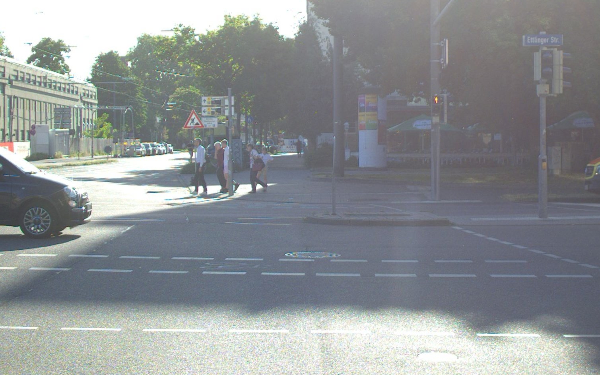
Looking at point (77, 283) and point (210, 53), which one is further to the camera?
point (210, 53)

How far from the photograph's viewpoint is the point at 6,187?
69.9 ft

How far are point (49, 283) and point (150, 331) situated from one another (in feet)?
12.9

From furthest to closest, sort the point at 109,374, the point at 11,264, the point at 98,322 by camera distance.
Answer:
the point at 11,264 > the point at 98,322 > the point at 109,374

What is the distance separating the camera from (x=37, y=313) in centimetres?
1240

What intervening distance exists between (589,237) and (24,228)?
894 centimetres

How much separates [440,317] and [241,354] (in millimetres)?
3056

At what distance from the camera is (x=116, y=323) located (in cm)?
1195

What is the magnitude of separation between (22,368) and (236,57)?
2736 inches

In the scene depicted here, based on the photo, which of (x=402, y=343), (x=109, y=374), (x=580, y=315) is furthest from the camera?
(x=580, y=315)

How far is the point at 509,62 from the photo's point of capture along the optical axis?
4406 cm

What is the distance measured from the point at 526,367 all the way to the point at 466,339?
134 centimetres

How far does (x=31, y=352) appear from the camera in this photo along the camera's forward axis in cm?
1024

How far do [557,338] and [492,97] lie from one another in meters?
40.2

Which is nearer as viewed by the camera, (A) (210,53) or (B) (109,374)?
(B) (109,374)

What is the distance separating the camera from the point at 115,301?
1363 cm

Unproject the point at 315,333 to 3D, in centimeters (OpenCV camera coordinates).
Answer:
(13, 121, 1145)

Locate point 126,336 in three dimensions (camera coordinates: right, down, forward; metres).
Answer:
(-1.41, 1.20, 11.14)

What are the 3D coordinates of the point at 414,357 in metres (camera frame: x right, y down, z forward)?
(0.86, 1.27, 10.30)

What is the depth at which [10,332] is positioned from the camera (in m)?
11.3

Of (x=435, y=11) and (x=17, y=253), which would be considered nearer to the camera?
(x=17, y=253)

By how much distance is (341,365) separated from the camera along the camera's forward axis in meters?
9.81

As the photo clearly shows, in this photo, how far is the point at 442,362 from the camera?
1016 cm
